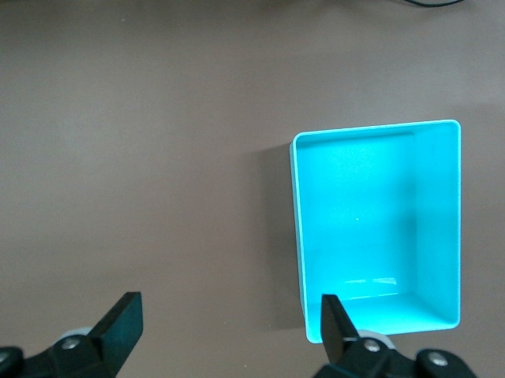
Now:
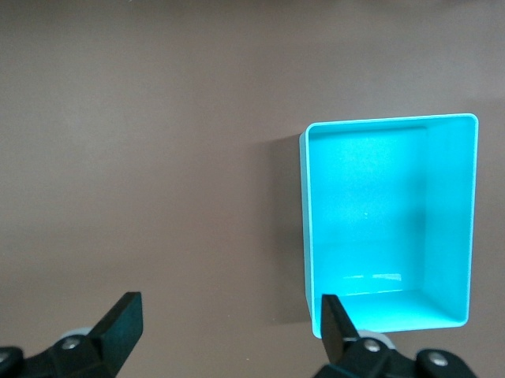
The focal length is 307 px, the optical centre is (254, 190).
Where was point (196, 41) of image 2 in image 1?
[187, 56]
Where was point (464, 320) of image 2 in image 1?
[456, 321]
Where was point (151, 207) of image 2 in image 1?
[147, 218]
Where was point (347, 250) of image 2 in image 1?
[340, 255]
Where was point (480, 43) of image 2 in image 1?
[462, 51]
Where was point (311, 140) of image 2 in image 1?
[299, 149]
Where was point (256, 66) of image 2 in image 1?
[246, 79]
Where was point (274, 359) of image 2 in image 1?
[272, 365]
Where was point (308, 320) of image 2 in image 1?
[302, 326]
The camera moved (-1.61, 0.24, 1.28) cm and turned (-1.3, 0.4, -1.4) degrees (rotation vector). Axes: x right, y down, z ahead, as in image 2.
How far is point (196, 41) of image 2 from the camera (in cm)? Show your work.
Match in image 1: (187, 56)
Lens distortion: small
Corrected for the turn = (187, 56) rotated by (1.3, -0.4, 1.4) degrees = (187, 46)
Disparity in x = 187 − 196 = -9 px, too small to triangulate
Estimated depth ≈ 48.5 cm
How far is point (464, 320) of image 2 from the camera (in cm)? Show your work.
Match in image 1: (456, 321)
Lens distortion: small
Corrected for the turn = (456, 321) rotated by (1.3, -0.4, 1.4) degrees = (448, 317)
Disparity in x = 448 − 464 = -16 px
Pixels from centre = 448 − 254 = 194 px
Depth = (focal length × move right − pixels from centre × move ahead) ÷ disparity = (307 × (-1.61) − 194 × 1.28) ÷ (-16) = (-494.27 − 248.32) ÷ (-16) = -742.59 ÷ (-16) = 46.4 cm
